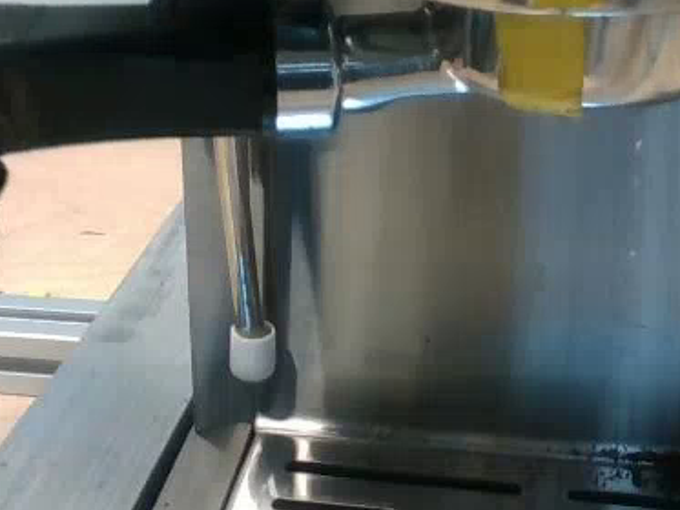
[request] what is distance of the handle @ (86, 73) to the camera
Use millimetres. A rough figure will do. Reply in plain English.
[reply] It's roughly 211 mm from the lens.
[request] what is distance of the steam wand @ (239, 248) to the camera
Use millimetres. A rough figure will do. Reply in plain English.
[reply] It's roughly 299 mm from the lens.
[request] what is distance of the espresso machine @ (595, 274) to the camera
Use millimetres. A rough figure will do. Reply in plain English.
[reply] It's roughly 294 mm from the lens.
[request] what is distance of the surface at (104, 325) to the camera
Use millimetres. A rough figure will do. Reply in plain English.
[reply] It's roughly 396 mm from the lens.
